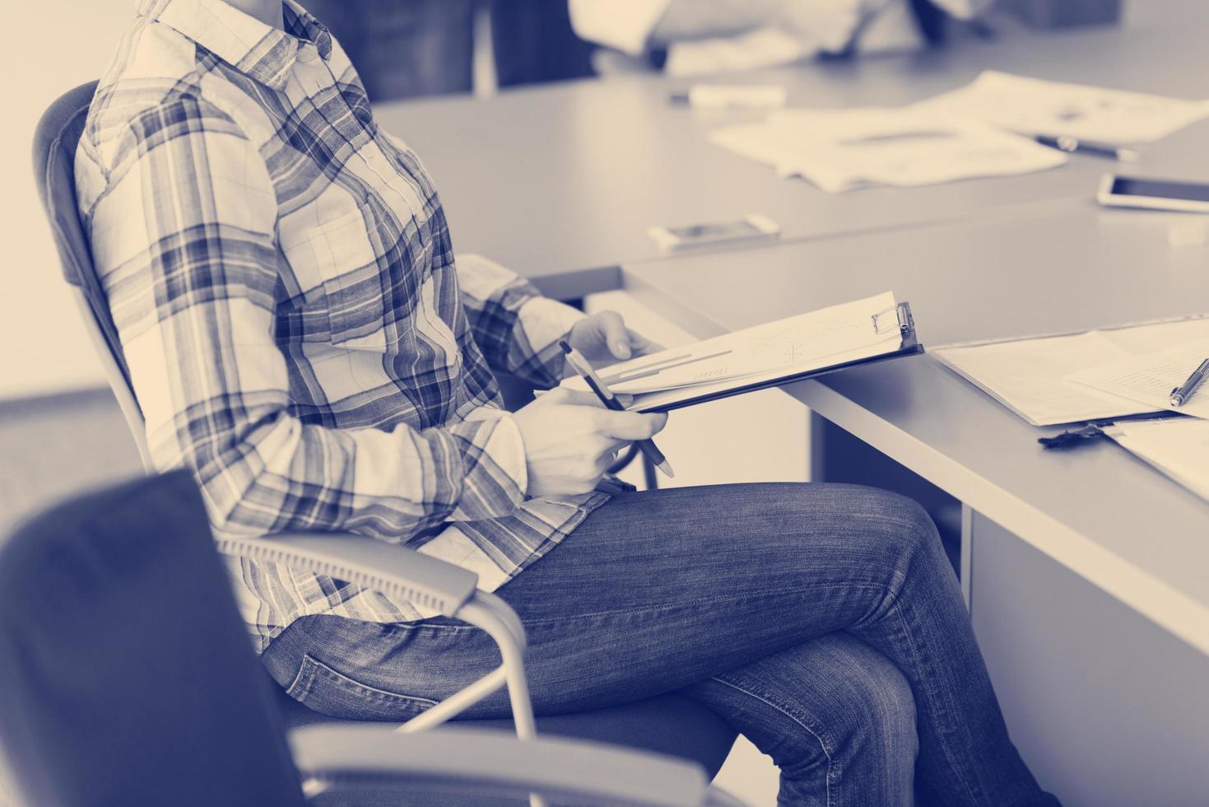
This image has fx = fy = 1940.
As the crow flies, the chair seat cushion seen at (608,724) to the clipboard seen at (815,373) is 33.7 cm.
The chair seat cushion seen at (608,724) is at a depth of 160.7 cm.
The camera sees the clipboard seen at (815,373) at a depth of 157.2 cm.
